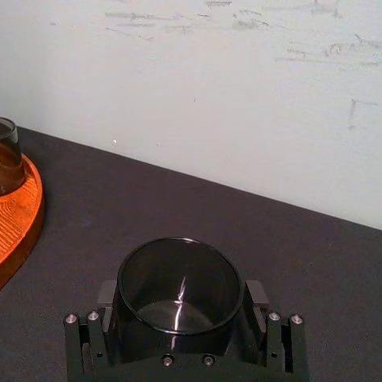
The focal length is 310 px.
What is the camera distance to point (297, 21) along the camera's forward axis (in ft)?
0.931

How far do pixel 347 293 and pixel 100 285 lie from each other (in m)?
0.190

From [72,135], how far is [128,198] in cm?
17.2

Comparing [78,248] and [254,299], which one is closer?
[254,299]

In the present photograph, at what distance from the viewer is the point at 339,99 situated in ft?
0.981

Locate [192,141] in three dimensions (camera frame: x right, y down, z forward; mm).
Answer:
(1, -58, 372)

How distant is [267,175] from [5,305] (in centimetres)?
27.7

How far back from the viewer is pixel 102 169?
1.222 ft

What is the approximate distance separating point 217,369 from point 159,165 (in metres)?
0.308

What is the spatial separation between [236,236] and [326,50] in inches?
7.24

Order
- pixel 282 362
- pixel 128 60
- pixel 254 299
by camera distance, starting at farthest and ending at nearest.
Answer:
1. pixel 128 60
2. pixel 254 299
3. pixel 282 362

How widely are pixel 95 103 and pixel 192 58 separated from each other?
14.4 centimetres

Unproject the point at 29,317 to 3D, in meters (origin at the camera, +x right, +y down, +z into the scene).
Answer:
(-0.105, 0.083, 0.196)

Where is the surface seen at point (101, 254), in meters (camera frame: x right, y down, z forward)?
(-0.074, 0.053, 0.252)

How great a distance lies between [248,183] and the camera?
36.9 centimetres

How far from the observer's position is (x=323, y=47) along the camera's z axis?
11.24 inches

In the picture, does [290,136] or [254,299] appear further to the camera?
[290,136]

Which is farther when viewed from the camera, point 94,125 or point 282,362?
point 94,125

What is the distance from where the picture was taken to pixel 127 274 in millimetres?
177

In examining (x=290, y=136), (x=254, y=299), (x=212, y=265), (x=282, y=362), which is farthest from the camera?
(x=290, y=136)

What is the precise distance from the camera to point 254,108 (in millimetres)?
330

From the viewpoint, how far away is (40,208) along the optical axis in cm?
27.2

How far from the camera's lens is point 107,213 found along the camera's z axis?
0.299 meters
